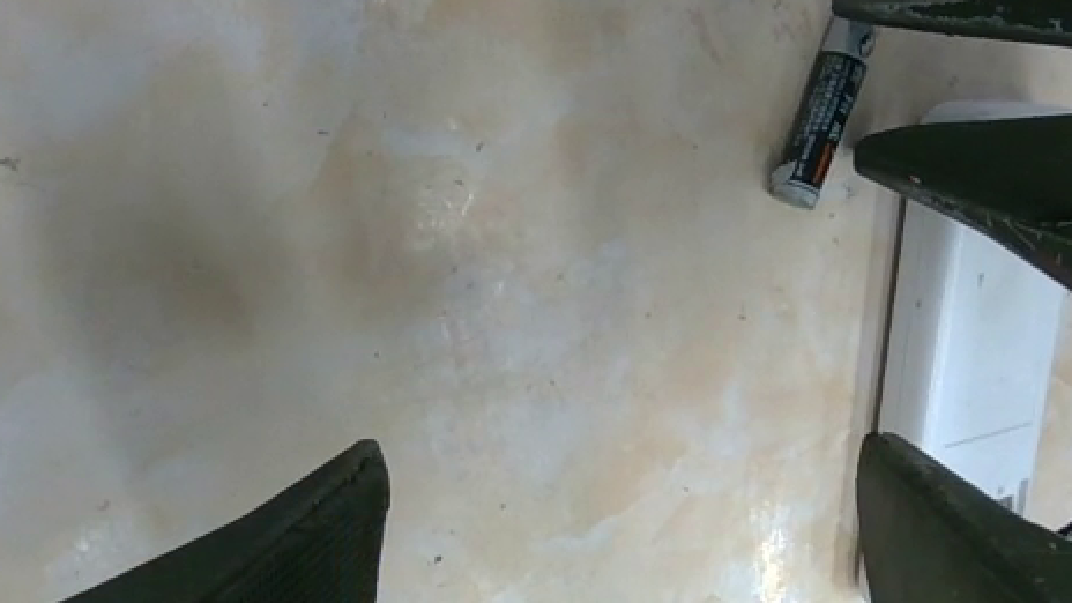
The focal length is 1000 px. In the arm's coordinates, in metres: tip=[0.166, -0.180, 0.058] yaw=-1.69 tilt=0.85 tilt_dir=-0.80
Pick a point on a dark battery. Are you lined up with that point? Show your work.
Dark battery: pixel (839, 65)
Spot straight below the gripper: (481, 384)
Gap right in the picture ≈ 0.080 m
Gap up in the picture ≈ 0.058 m
Picture right, in the arm's axes = (cos(yaw), sin(yaw)) = (cos(-1.69), sin(-1.69)) = (-0.119, -0.993)
Picture up, in the arm's axes = (-sin(yaw), cos(yaw)) = (0.993, -0.119)
Move = gap right * picture right + gap up * picture up = 0.080 * (-0.119, -0.993) + 0.058 * (0.993, -0.119) = (0.048, -0.086) m
New position = tip + move = (0.166, -0.180) + (0.048, -0.086) = (0.214, -0.266) m
Distance to move = sqrt(0.048^2 + (-0.086)^2) = 0.098 m
Lined up (within 0.02 m)? 0.098 >= 0.02, so no
